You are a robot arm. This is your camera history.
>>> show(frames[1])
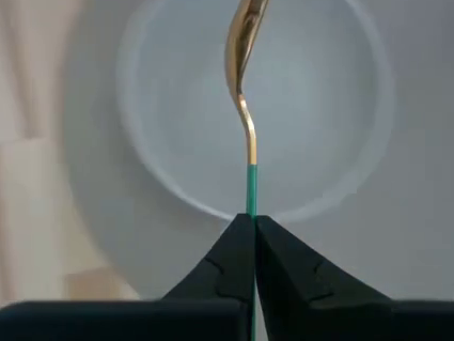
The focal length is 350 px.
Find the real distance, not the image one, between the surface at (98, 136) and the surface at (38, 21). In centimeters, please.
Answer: 8.9 centimeters
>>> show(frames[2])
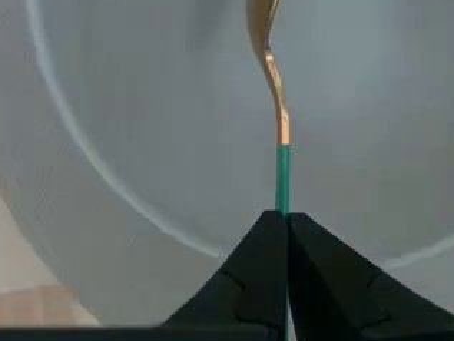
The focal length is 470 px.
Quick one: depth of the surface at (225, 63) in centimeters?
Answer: 17.4 centimeters
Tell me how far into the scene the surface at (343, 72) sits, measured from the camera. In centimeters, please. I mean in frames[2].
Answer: 17.5 centimeters
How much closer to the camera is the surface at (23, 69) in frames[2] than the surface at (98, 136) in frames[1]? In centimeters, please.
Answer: 6.3 centimeters
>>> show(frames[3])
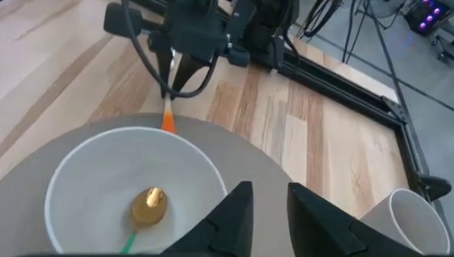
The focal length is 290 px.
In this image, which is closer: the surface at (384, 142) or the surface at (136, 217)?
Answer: the surface at (136, 217)
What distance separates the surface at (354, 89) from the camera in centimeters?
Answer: 62.7 centimeters
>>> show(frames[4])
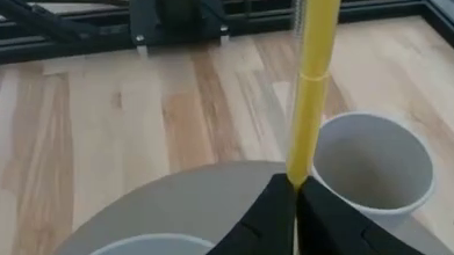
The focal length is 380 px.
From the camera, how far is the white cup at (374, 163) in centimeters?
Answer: 27.4 centimeters
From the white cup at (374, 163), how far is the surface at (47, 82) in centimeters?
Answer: 37.6 centimeters
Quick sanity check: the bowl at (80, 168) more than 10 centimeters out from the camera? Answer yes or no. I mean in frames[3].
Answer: yes
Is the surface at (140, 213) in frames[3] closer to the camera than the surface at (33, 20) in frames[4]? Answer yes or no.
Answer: yes
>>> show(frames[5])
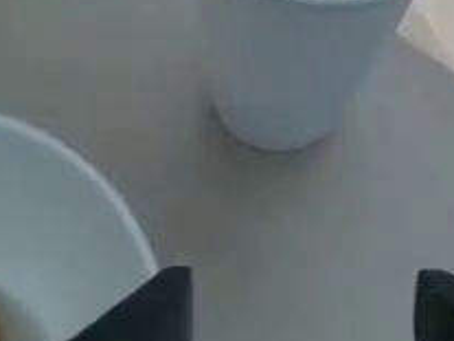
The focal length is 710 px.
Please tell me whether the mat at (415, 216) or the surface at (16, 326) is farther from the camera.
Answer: the mat at (415, 216)
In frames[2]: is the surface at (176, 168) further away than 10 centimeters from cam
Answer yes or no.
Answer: yes
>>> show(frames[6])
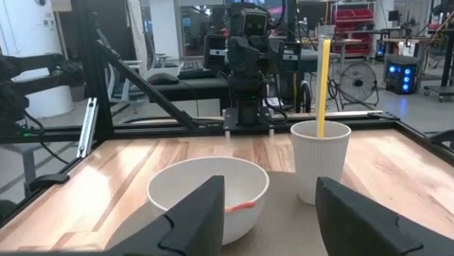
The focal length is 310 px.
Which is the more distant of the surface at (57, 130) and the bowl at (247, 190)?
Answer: the surface at (57, 130)
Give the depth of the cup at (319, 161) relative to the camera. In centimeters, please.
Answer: 40.2 centimeters
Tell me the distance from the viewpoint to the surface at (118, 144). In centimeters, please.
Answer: 74.1 centimeters
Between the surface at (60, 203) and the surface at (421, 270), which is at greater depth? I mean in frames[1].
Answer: the surface at (421, 270)
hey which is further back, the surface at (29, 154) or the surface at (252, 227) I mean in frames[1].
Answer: the surface at (29, 154)
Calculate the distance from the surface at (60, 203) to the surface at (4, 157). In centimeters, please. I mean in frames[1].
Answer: 4.8 centimeters
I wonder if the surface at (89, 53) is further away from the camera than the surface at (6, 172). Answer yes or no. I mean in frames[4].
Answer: yes
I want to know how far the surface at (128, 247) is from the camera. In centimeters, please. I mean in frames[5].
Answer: 19.4 centimeters
